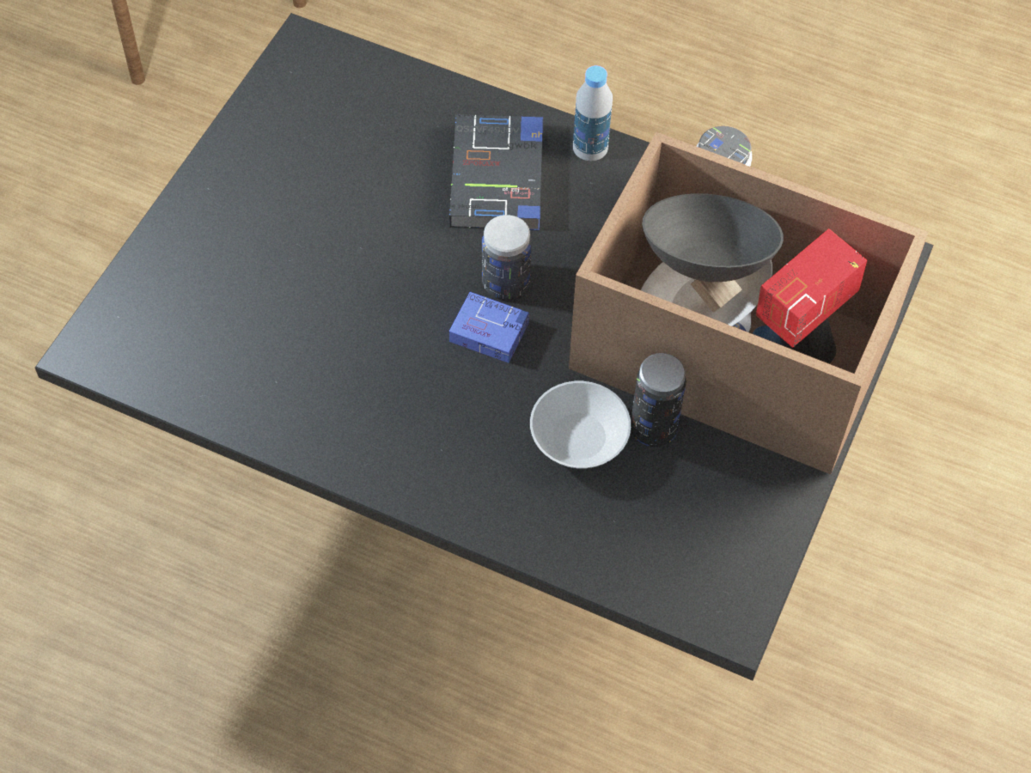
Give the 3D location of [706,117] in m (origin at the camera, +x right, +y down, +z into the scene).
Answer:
(0.384, -0.541, 3.534)

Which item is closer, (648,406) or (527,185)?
(648,406)

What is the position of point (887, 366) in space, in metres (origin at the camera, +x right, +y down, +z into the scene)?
(0.681, -0.037, 3.226)

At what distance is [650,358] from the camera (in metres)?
2.247

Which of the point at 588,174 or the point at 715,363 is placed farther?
the point at 588,174

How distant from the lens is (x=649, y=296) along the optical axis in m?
2.203

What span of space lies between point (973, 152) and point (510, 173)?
1.327 m

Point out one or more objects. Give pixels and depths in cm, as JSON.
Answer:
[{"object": "block", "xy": [716, 292], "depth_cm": 229.3}, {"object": "book", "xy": [496, 170], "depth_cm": 255.0}]

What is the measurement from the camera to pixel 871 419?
3.165 meters

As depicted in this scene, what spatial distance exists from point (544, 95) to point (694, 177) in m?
1.246

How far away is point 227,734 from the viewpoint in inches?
111.51

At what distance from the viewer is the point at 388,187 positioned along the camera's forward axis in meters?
2.566

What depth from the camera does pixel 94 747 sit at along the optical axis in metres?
2.817

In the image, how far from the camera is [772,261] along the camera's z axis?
2.432m

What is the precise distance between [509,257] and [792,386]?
434 mm

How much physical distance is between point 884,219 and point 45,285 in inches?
66.70

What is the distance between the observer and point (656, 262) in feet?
8.200

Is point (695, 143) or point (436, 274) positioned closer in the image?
point (436, 274)
